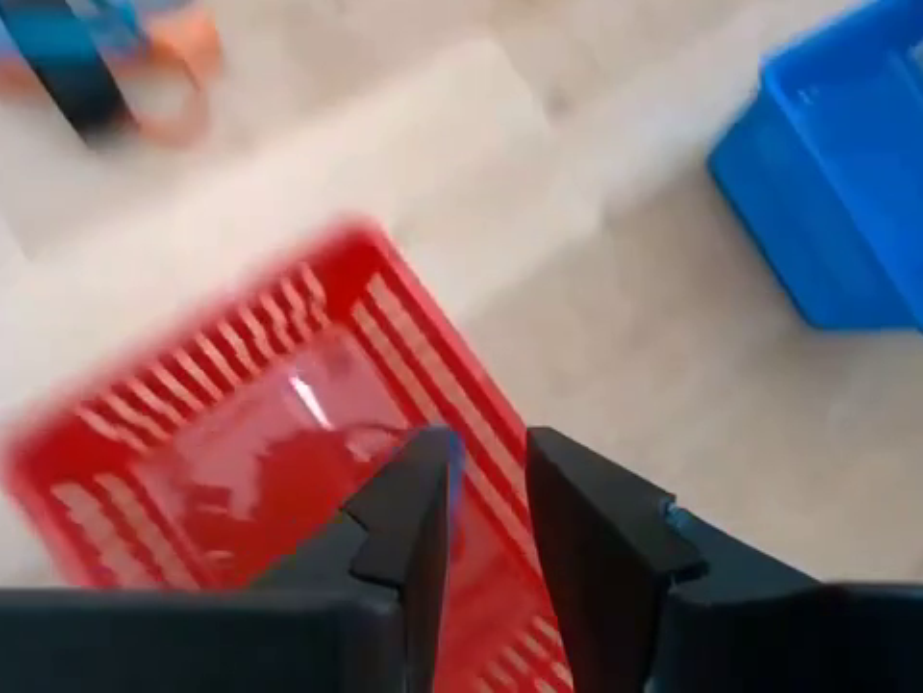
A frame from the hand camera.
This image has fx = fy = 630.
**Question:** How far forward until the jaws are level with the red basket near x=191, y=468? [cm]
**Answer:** Approximately 8.3 cm

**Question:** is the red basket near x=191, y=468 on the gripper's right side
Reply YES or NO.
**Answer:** NO

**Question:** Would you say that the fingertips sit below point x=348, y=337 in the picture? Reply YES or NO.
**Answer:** YES

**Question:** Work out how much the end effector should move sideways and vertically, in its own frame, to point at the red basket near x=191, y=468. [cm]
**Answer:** Left by 8.7 cm, down by 5.1 cm

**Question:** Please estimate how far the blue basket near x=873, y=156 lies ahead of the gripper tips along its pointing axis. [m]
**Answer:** Approximately 0.202 m

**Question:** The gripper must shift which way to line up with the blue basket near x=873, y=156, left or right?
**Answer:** Right

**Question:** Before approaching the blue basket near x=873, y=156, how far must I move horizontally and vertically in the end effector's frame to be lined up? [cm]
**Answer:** Right by 19.6 cm, up by 4.3 cm

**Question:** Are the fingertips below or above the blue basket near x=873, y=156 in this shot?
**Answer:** Below

